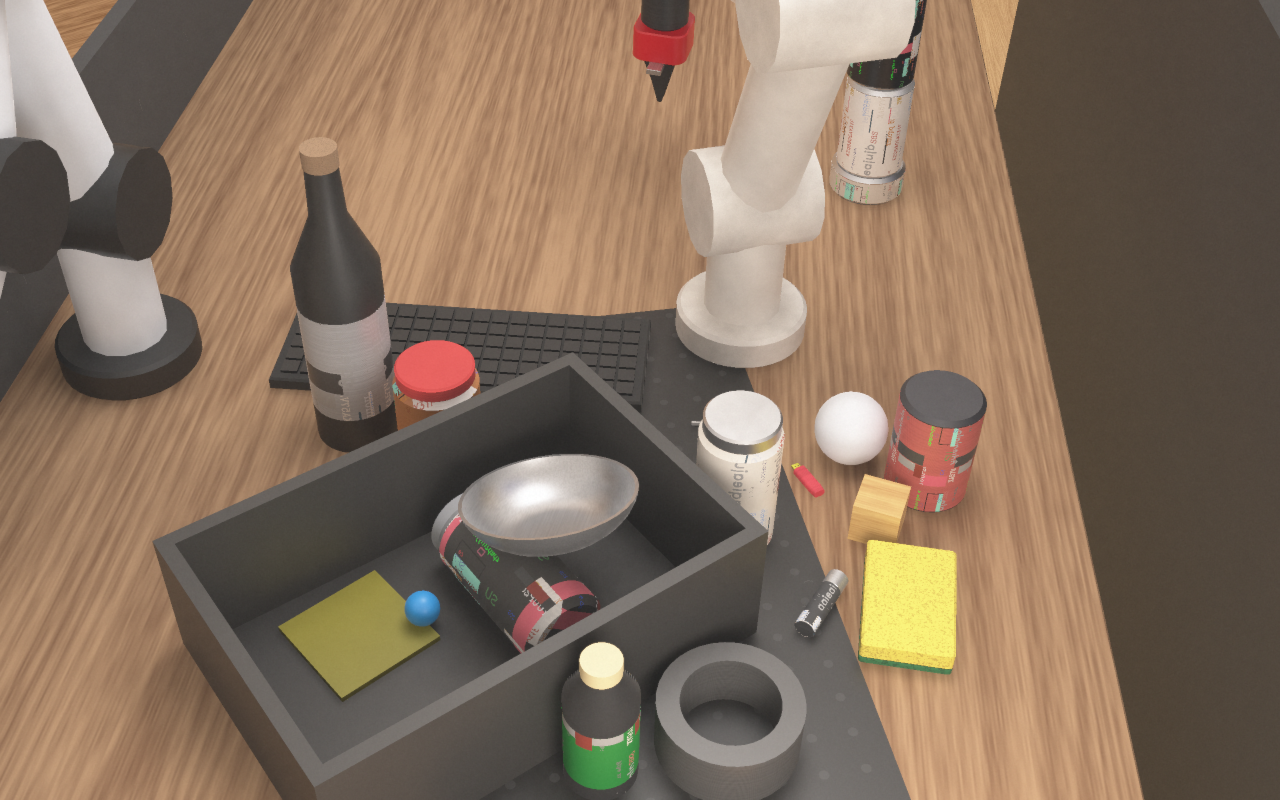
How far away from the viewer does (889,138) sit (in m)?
1.560

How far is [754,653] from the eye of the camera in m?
1.072

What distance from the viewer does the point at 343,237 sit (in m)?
1.162

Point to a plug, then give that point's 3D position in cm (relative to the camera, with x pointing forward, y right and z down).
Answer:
(808,480), at (127.0, 15.2, 7.2)

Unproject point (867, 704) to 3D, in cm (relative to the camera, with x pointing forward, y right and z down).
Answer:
(109.8, 17.7, 23.7)

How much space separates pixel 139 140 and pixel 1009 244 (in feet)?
3.257

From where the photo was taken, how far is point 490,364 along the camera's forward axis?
136.7 centimetres

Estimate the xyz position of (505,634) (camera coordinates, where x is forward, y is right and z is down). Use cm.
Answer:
(110.3, -10.5, 18.3)

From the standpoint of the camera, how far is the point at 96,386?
132.6 cm

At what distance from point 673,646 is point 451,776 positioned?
0.197 meters

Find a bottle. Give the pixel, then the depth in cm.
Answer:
(341,311), 118.7 cm

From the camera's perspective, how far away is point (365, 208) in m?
1.592

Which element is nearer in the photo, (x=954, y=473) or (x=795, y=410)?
(x=954, y=473)

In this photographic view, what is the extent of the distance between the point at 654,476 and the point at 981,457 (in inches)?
13.37

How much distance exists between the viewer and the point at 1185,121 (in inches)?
55.37

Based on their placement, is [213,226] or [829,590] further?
[213,226]

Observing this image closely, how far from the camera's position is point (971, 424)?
3.891ft

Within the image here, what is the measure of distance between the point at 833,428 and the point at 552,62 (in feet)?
2.661

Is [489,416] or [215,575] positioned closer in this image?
[215,575]
